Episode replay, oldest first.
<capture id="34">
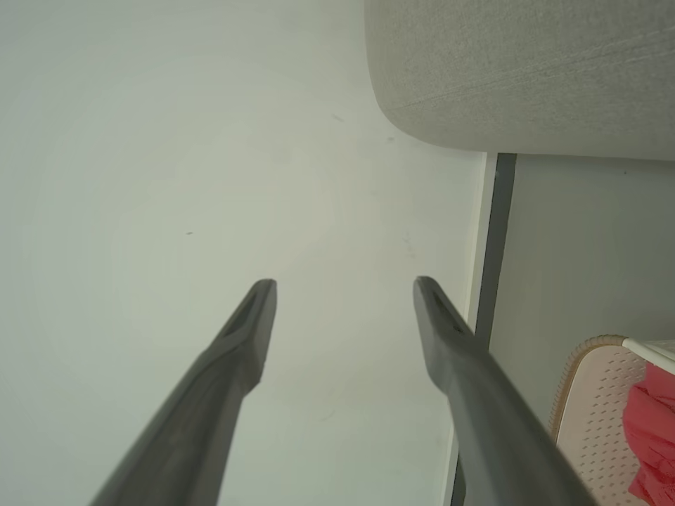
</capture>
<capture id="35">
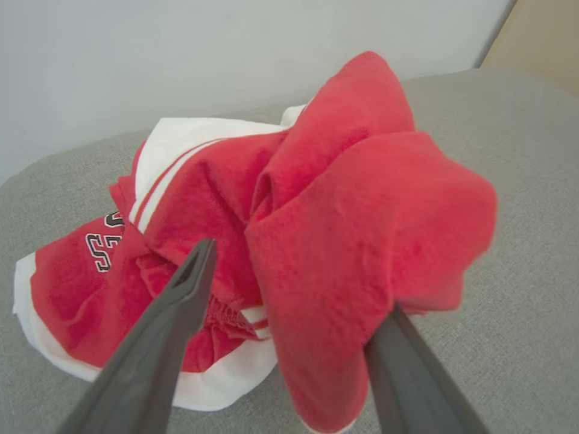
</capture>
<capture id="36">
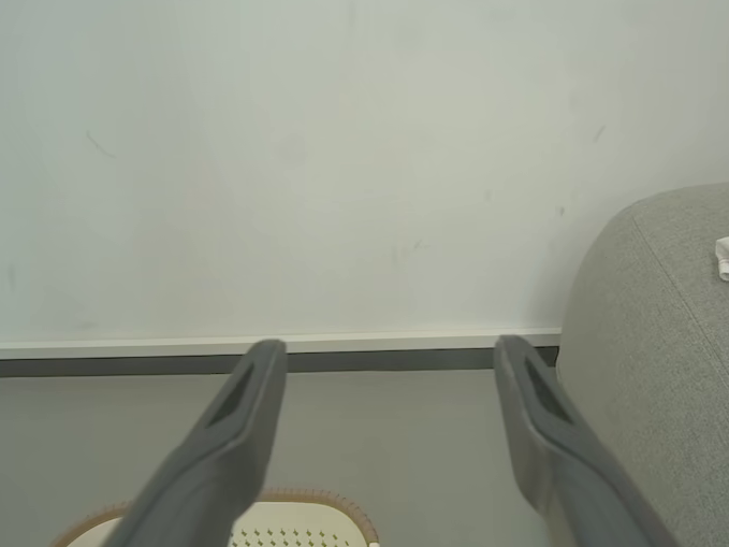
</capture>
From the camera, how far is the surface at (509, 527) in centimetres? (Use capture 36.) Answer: Maybe 56.7 centimeters.
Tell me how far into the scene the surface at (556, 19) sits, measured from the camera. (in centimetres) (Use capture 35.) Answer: Close to 69.4 centimeters.
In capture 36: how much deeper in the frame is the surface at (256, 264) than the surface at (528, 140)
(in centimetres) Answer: 12.5 centimeters more distance.
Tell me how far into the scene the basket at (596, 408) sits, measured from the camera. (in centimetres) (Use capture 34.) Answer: I'd say 41.0 centimeters.
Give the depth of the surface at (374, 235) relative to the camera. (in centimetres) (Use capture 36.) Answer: I'd say 70.3 centimeters.
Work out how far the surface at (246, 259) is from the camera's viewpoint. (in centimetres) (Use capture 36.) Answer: Close to 74.3 centimeters.
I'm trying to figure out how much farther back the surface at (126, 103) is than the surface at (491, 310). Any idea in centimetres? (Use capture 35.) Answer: Close to 22.7 centimeters.
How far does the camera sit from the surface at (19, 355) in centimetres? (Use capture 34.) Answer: I'd estimate 60.8 centimeters.
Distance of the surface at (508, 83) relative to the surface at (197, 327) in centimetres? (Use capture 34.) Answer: About 61.7 centimeters.
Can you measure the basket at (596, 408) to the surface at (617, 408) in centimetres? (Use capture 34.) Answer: Best guess: 3.4 centimeters.
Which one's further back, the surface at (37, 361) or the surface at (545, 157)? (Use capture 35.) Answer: Farther: the surface at (545, 157)
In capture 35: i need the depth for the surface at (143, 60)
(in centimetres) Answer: Depth: 41.0 centimeters.
